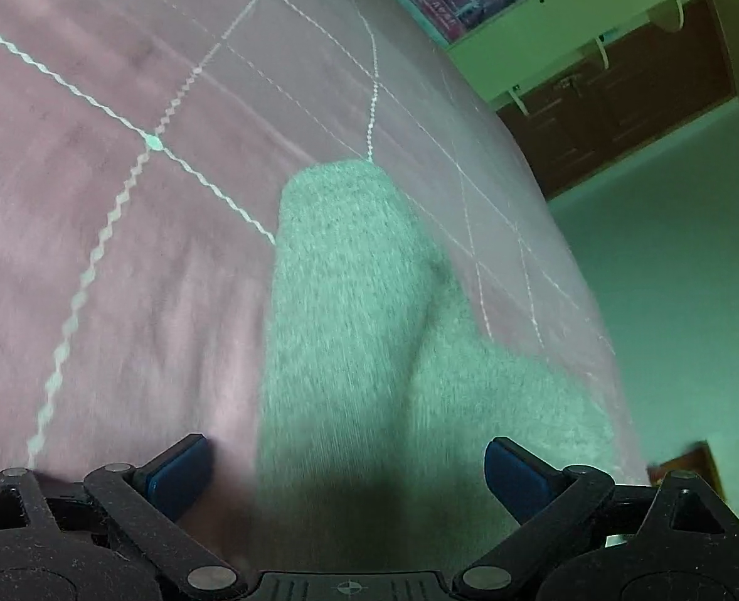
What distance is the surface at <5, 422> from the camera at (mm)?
approximately 99 mm
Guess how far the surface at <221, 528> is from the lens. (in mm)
approximately 137 mm
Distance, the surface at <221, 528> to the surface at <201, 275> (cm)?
approximately 10.0 cm
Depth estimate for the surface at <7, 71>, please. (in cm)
approximately 14.0 cm
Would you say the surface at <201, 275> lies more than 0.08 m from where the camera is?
yes
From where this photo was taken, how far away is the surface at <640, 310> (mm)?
approximately 2427 mm
